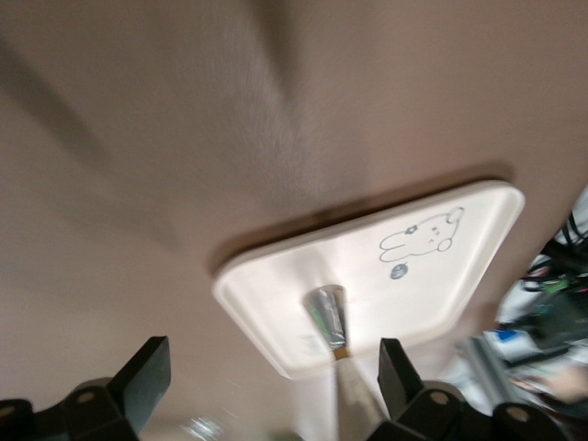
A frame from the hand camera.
Query: the depth at the bottle at (325,316), in centimetres?
Result: 29.8cm
Query: distance left right from fingers to the bottle at (325,316), in centimetres?
Result: Right 3.4cm
